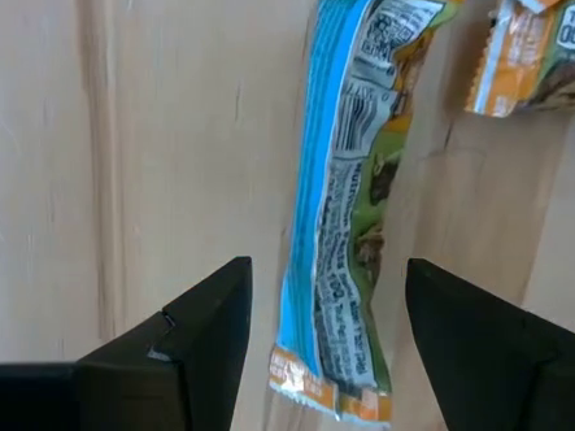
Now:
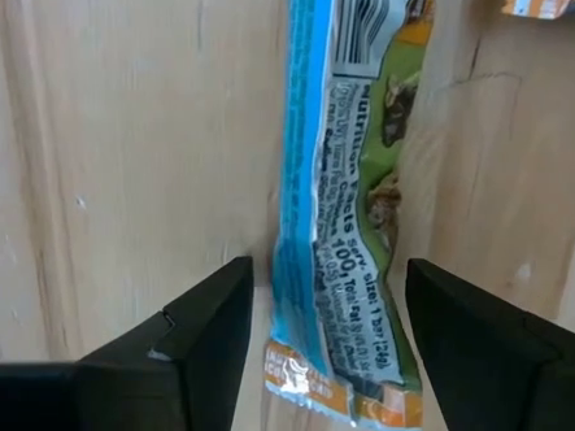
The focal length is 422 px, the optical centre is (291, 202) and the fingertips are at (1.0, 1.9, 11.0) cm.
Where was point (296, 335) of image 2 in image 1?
[297, 344]
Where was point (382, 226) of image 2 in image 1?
[367, 264]
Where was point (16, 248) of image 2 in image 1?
[84, 259]
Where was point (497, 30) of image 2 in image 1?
[465, 118]
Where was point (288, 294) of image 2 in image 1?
[292, 311]
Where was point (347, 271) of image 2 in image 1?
[338, 298]
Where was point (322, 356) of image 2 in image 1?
[315, 362]
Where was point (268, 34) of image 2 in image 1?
[289, 110]
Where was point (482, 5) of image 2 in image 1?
[451, 102]
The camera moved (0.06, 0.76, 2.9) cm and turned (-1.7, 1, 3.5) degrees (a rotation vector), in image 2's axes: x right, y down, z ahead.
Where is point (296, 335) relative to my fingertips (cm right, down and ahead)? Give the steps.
Same point in image 1: (297, 344)
Lens distortion: small
With the camera's turn undone = (297, 344) rotated by (1.7, -1, -3.5) degrees = (298, 330)
Parallax in y = 330 - 335 = -5 px, too small to triangulate
Depth ≈ 9.7 cm
Right of the camera = (x - centre x) × depth / focal length = (296 - 291) × 9.7 / 422 = 0.1 cm
Down from the camera = (y - centre y) × depth / focal length = (335 - 202) × 9.7 / 422 = 3.1 cm
Offset = (right, down, depth) - fingertips = (0.1, 3.1, 9.7) - (1.0, 1.9, 11.0) = (-0.9, 1.2, -1.3) cm
Between the fingers? yes
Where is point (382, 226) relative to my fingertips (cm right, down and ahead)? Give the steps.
Same point in image 1: (367, 264)
Lens distortion: small
With the camera's turn undone = (367, 264) rotated by (1.7, -1, -3.5) degrees = (362, 247)
Parallax in y = 247 - 226 = 21 px
Pixels from centre = 247 - 202 = 45 px
Depth = (focal length × move down - pixels from centre × move ahead) / parallax = (422 × 0.76 - 45 × 2.9) / 21 = (320.72 - 130.5) / 21 = 190.22 / 21 = 9.1 cm
Right of the camera = (x - centre x) × depth / focal length = (382 - 291) × 9.1 / 422 = 2.0 cm
Down from the camera = (y - centre y) × depth / focal length = (226 - 202) × 9.1 / 422 = 0.5 cm
Offset = (right, down, depth) - fingertips = (2.0, 0.5, 9.1) - (1.0, 1.9, 11.0) = (1.0, -1.4, -1.9) cm
Between the fingers? no
